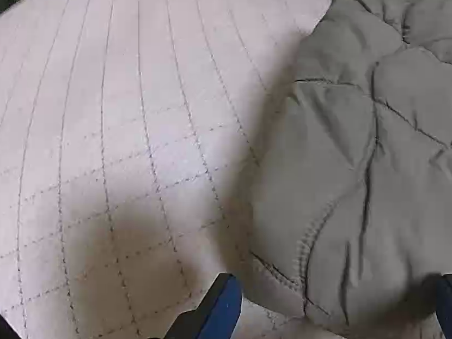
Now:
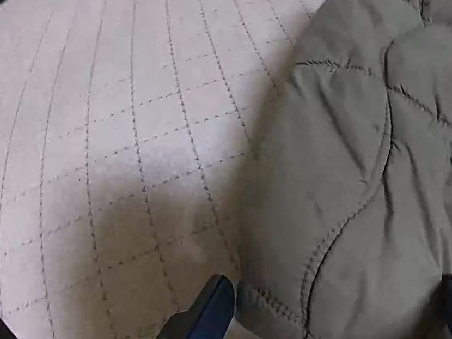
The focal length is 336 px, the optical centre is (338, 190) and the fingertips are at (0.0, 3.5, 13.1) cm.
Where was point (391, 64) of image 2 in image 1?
[377, 81]
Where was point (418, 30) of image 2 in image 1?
[399, 52]
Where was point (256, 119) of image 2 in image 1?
[256, 130]
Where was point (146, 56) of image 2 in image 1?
[153, 68]
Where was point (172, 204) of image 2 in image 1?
[183, 202]
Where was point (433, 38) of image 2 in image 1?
[413, 59]
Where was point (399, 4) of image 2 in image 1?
[383, 28]
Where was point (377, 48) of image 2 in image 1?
[364, 68]
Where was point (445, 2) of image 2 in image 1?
[424, 27]
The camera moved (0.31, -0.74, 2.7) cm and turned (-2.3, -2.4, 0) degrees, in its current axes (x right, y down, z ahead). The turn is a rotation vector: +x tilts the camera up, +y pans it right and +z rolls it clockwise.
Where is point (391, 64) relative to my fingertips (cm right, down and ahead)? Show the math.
In image 1: (377, 81)
Lens distortion: small
Corrected for the turn = (377, 81) rotated by (2.3, 2.4, 0) degrees = (392, 65)
Disparity in x = 392 − 391 = 1 px, too small to triangulate
Estimated depth ≈ 13.8 cm
Right of the camera ≈ 2.3 cm
Down from the camera ≈ -5.5 cm
Offset = (right, down, depth) − fingertips = (2.3, -5.5, 13.8) − (0.0, 3.5, 13.1) = (2.3, -9.0, 0.7) cm
Between the fingers? no
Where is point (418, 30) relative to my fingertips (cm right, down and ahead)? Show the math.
In image 1: (399, 52)
Lens distortion: too large to triangulate
Estimated depth ≈ 15.8 cm
Right of the camera ≈ 4.2 cm
Down from the camera ≈ -8.3 cm
Offset = (right, down, depth) − fingertips = (4.2, -8.3, 15.8) − (0.0, 3.5, 13.1) = (4.2, -11.8, 2.7) cm
Between the fingers? no
